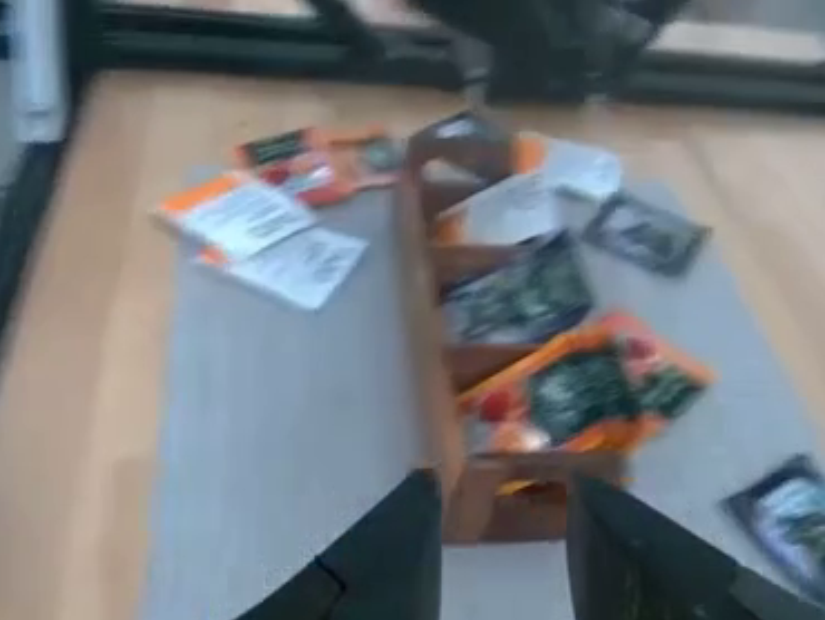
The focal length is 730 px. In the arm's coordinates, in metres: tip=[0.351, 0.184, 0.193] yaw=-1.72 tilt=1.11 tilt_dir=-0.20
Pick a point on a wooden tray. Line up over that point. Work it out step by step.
Wooden tray: at (489, 516)
Where the gripper would land: below the image
Error right in the image ≈ 0.029 m
Error up in the image ≈ 0.117 m
Image right, in the arm's axes = (cos(yaw), sin(yaw)) = (cos(-1.72), sin(-1.72)) = (-0.149, -0.989)
Image up, in the arm's axes = (-sin(yaw), cos(yaw)) = (0.989, -0.149)
Move = error right × image right + error up × image up = 0.029 × (-0.149, -0.989) + 0.117 × (0.989, -0.149) = (0.111, -0.046) m
Target = tip + move = (0.351, 0.184) + (0.111, -0.046) = (0.462, 0.138) m
Distance to move = √(0.111² + (-0.046)²) = 0.120 m
Lined up to begin with (within 0.02 m)? 0.120 ≥ 0.02, so no
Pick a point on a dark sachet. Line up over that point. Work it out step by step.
Dark sachet: at (814, 531)
Where the gripper would land: below the image
Error right in the image ≈ 0.202 m
Error up in the image ≈ 0.139 m
Image right, in the arm's axes = (cos(yaw), sin(yaw)) = (cos(-1.72), sin(-1.72)) = (-0.149, -0.989)
Image up, in the arm's axes = (-sin(yaw), cos(yaw)) = (0.989, -0.149)
Move = error right × image right + error up × image up = 0.202 × (-0.149, -0.989) + 0.139 × (0.989, -0.149) = (0.107, -0.220) m
Target = tip + move = (0.351, 0.184) + (0.107, -0.220) = (0.458, -0.036) m
Distance to move = √(0.107² + (-0.220)²) = 0.245 m
Lined up to begin with (within 0.02 m)? 0.245 ≥ 0.02, so no
